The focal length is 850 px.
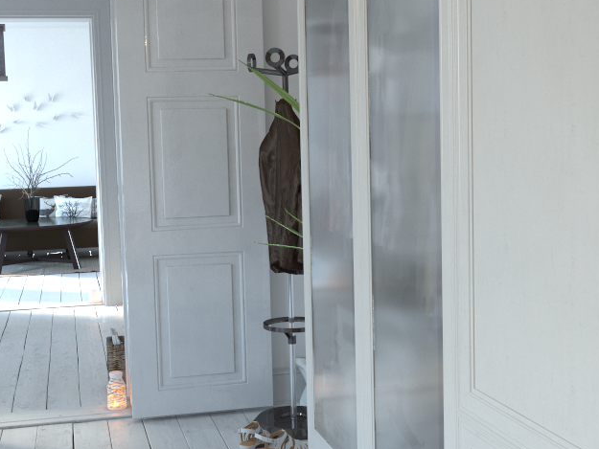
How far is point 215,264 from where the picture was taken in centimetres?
392

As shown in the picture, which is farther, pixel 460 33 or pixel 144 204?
pixel 144 204

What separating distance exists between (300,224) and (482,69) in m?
2.22

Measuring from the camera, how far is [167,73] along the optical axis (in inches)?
149

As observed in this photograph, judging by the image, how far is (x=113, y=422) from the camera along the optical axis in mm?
3888

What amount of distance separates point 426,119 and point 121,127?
135 centimetres

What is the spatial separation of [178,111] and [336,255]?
119cm

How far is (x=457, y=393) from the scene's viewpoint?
1.50 metres

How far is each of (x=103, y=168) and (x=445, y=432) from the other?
5.54m

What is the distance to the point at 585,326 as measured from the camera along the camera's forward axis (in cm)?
114

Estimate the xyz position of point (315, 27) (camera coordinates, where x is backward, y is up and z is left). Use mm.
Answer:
(-4820, 1118, -90)

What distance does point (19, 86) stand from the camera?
1028cm

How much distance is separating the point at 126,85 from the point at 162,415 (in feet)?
4.98

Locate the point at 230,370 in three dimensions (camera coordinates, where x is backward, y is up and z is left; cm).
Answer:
(-398, -68, 32)

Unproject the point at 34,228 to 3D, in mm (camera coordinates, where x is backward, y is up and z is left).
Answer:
(-8605, -40, 2741)

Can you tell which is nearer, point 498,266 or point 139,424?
point 498,266

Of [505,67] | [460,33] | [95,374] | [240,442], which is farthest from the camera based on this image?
[95,374]

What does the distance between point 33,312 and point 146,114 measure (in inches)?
133

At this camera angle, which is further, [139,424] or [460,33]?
[139,424]

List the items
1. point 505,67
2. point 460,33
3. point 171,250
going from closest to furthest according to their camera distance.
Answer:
point 505,67 → point 460,33 → point 171,250

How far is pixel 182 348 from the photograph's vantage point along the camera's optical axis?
3903 millimetres

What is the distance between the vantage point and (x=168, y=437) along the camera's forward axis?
3.67 meters

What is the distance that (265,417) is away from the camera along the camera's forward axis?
3.80 meters
